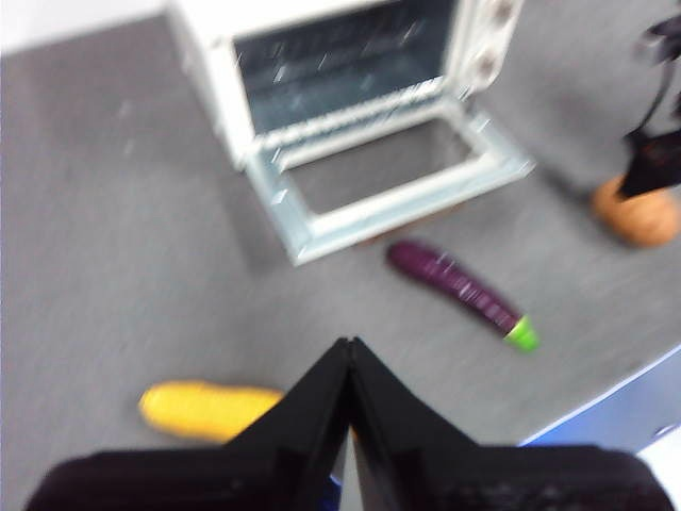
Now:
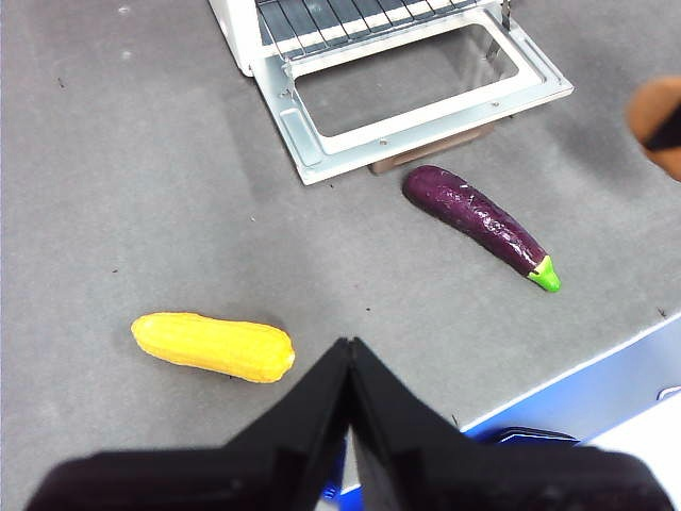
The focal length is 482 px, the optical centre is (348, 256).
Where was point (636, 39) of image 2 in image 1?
[586, 121]
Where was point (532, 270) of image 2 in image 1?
[510, 330]
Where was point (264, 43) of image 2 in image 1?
[257, 132]
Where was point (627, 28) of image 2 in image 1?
[576, 111]
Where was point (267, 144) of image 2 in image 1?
[262, 224]
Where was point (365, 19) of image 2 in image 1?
[345, 109]
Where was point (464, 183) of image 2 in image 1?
[441, 254]
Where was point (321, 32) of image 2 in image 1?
[307, 121]
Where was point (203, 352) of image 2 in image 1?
[209, 423]
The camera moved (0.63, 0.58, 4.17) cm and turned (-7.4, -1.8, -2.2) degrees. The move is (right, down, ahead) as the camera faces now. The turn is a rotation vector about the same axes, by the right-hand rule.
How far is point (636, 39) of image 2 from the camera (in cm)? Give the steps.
Match in image 1: (586, 121)
Lens distortion: small
Without the rotation = (586, 121) rotated by (7.4, 1.8, 2.2) degrees = (623, 58)
Disparity in y = 58 - 39 = 19 px
Pixels from centre = 58 - 256 = -198 px
Depth = (focal length * move down - pixels from centre * move ahead) / disparity = (482 * 0.58 - (-198) * 4.17) / 19 = (279.56 - (-825.66)) / 19 = 1105.22 / 19 = 58.2 cm
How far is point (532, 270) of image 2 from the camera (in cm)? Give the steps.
Match in image 1: (510, 330)
Lens distortion: small
Without the rotation = (510, 330) rotated by (7.4, 1.8, 2.2) degrees = (523, 274)
Disparity in x = 523 - 532 = -9 px, too small to triangulate
Estimated depth: about 43.5 cm
